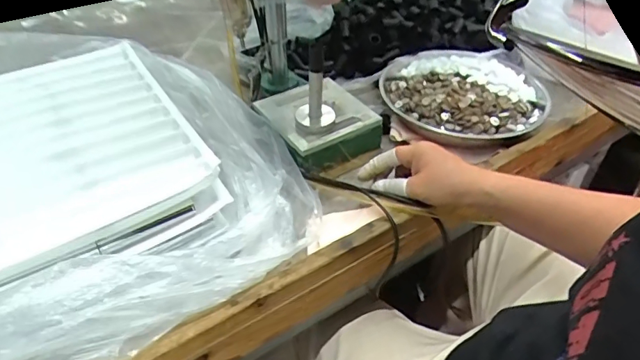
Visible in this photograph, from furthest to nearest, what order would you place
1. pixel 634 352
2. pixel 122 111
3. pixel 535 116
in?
pixel 535 116
pixel 122 111
pixel 634 352

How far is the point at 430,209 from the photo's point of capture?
1.708 ft

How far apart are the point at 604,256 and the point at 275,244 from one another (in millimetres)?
293

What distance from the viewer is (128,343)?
38.5 centimetres

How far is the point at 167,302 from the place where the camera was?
0.391m

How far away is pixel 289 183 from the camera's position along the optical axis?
0.546 m

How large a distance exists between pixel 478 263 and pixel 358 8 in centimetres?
42.9

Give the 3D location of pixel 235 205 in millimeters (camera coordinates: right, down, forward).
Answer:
(-85, 25, 483)

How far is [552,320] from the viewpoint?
339mm

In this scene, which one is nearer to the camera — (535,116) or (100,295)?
(100,295)

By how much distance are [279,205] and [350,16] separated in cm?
38.2

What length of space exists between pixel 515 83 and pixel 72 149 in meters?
0.572

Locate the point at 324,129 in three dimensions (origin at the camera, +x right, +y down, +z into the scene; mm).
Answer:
(5, -60, 570)

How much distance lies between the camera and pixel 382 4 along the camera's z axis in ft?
2.580

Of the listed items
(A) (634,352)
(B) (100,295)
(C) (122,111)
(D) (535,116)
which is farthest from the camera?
(D) (535,116)

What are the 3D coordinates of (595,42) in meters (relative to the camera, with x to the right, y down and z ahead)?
(0.436, -0.217, 0.763)

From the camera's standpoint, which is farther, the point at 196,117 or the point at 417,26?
the point at 417,26

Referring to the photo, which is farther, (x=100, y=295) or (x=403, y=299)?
(x=403, y=299)

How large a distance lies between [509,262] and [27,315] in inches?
20.40

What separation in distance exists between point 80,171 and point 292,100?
264 millimetres

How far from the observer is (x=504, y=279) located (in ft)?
1.960

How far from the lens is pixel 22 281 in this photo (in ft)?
1.239

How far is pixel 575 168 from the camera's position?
2.540ft
